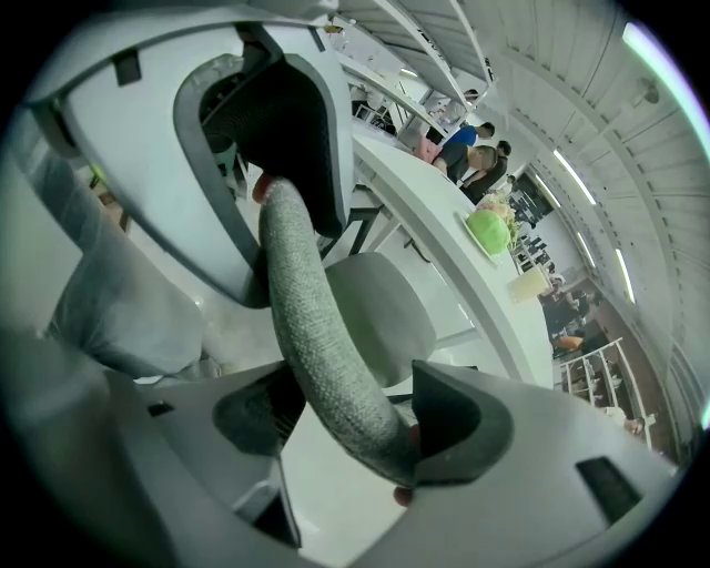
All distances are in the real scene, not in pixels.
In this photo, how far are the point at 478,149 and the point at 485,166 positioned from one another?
0.539 ft

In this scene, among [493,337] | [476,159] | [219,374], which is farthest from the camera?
[476,159]

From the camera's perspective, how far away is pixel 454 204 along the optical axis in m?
0.372

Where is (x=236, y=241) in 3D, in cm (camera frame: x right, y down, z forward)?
(-5.8, -1.8, 7.0)

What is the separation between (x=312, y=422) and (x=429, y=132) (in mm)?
3383

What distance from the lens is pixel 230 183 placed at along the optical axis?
1.007 metres

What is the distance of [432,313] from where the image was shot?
131.4 centimetres

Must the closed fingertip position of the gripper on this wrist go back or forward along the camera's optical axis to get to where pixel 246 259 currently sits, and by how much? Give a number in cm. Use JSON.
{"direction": "back", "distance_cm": 3.3}

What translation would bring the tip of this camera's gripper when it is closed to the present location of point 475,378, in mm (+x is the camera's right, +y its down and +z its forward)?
(48, -19, -62)

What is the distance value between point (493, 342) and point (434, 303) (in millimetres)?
1233

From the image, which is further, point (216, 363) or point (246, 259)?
point (216, 363)

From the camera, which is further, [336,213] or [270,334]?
[270,334]

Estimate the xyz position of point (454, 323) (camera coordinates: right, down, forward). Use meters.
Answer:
(0.915, 0.416, 1.394)

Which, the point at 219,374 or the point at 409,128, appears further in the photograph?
the point at 409,128

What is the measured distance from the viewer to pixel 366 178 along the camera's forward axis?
0.339 m

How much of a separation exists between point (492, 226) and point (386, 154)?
0.894 feet

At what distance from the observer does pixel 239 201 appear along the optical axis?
3.227 ft

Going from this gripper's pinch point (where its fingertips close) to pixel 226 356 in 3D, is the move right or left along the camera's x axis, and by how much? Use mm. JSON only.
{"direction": "left", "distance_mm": 564}

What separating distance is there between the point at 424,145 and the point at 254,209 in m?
1.449

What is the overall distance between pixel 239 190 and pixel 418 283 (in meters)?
1.651

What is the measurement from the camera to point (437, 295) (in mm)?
1468

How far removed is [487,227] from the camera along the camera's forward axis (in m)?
0.256

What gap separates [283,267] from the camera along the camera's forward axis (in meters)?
0.078

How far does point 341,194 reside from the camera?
0.343 feet

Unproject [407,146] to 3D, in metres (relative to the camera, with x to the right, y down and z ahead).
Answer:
(0.635, -1.617, 1.683)

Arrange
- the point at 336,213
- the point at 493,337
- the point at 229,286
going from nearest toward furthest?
the point at 229,286 < the point at 336,213 < the point at 493,337

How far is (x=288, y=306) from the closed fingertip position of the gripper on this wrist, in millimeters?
57
